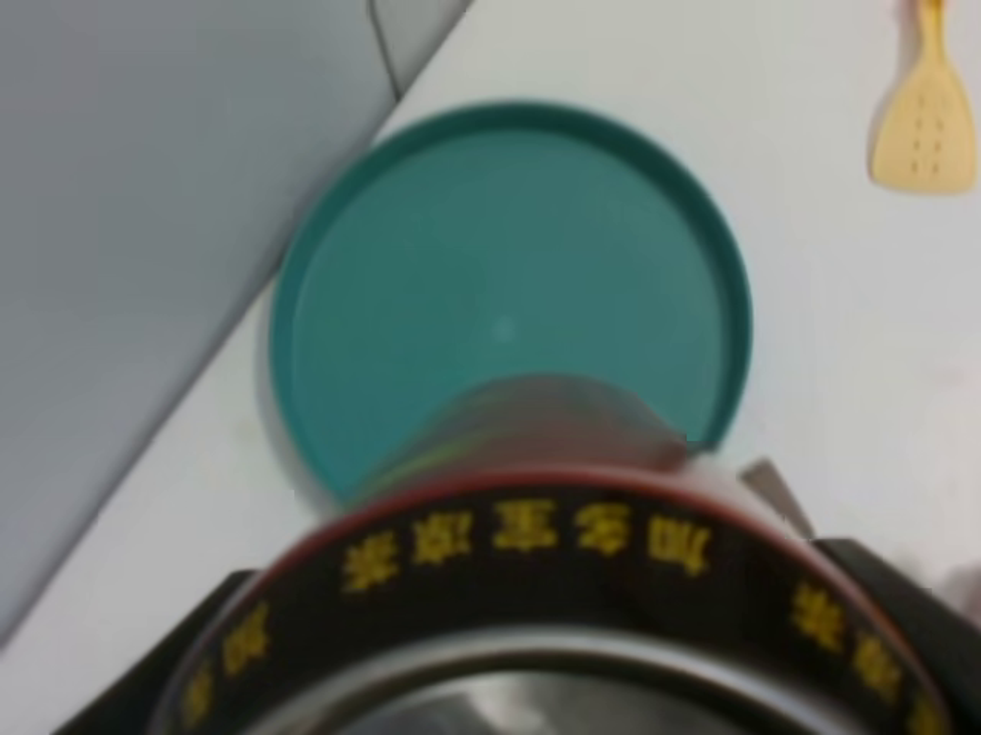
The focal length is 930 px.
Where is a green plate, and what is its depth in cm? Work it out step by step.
Location: (509, 238)
Opposite edges: (272, 324), (737, 255)
Size in the image = √((737 − 272)² + (324 − 255)²) = 470 px
Real size ≈ 21.6 cm
Depth = focal length × real size / size in the image = 930 × 21.6 / 470 = 42.7 cm
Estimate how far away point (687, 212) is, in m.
0.445
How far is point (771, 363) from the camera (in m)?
0.428
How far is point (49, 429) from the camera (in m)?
0.372
